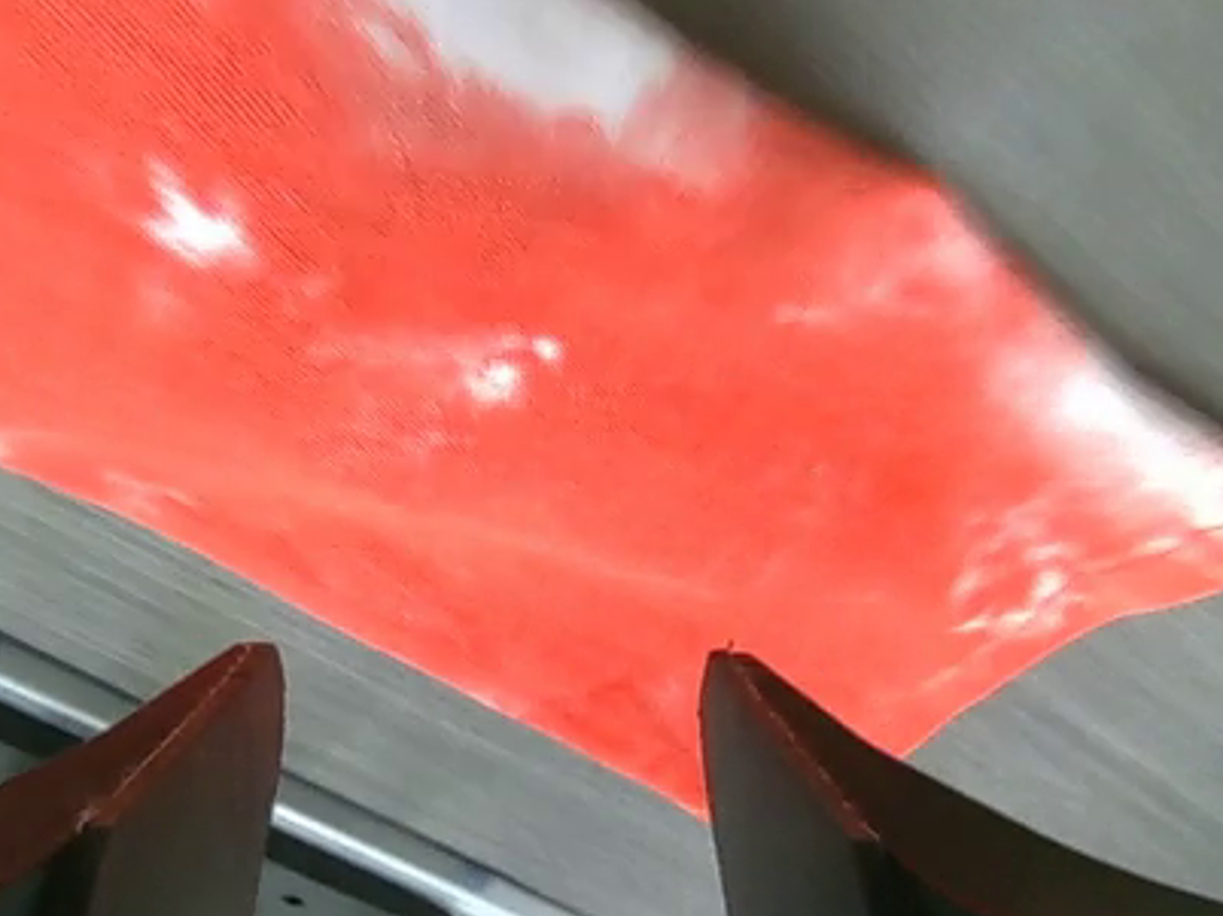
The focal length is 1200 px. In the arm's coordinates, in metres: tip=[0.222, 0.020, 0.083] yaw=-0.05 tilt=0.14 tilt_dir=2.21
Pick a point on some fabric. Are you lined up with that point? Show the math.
Fabric: at (159, 156)
Going straight down, the gripper lands at: (528, 342)
Offset right in the image ≈ -0.057 m
Offset up in the image ≈ 0.032 m
Image right, in the arm's axes = (cos(yaw), sin(yaw)) = (cos(-0.05), sin(-0.05)) = (0.999, -0.050)
Image up, in the arm's axes = (-sin(yaw), cos(yaw)) = (0.050, 0.999)
Move = offset right * image right + offset up * image up = -0.057 * (0.999, -0.050) + 0.032 * (0.050, 0.999) = (-0.055, 0.035) m
Target = tip + move = (0.222, 0.020) + (-0.055, 0.035) = (0.167, 0.055) m
Distance to move = sqrt((-0.055)^2 + 0.035^2) = 0.065 m
Lined up (within 0.02 m)? 0.065 >= 0.02, so no
